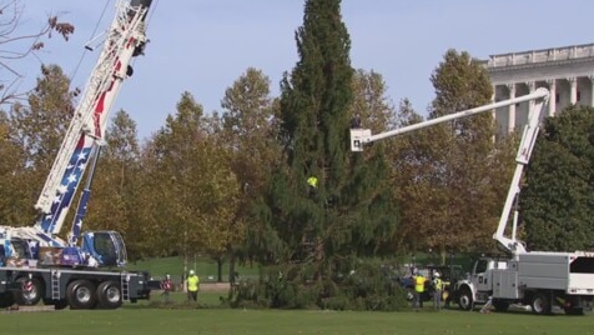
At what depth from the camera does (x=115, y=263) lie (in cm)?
4756

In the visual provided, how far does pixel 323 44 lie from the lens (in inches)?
1750

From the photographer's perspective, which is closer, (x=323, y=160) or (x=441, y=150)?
(x=323, y=160)

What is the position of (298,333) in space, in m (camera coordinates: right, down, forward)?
(0.05, 3.97, 28.19)

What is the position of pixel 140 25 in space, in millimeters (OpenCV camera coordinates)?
(-5808, -5253, 43605)

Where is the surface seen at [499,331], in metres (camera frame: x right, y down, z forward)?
(5.17, 4.19, 29.99)

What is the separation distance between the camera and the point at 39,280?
144 feet

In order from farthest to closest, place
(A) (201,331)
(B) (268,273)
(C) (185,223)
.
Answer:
(C) (185,223), (B) (268,273), (A) (201,331)

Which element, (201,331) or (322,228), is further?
(322,228)

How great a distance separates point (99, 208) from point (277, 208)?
2774 cm

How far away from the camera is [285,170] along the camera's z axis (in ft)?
144

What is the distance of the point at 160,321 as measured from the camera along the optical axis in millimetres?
34027

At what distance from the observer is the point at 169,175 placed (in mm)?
78409

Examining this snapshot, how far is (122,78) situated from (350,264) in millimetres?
11096

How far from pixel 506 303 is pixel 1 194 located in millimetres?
30802

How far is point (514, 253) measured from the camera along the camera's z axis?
46.7 meters

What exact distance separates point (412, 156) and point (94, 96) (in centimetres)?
3460

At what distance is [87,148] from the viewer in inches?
1770

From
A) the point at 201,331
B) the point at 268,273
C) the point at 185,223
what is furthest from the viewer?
the point at 185,223

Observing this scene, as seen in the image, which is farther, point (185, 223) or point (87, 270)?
point (185, 223)

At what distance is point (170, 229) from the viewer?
73122mm

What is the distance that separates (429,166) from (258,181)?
12.3m

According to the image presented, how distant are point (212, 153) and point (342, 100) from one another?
31843 mm
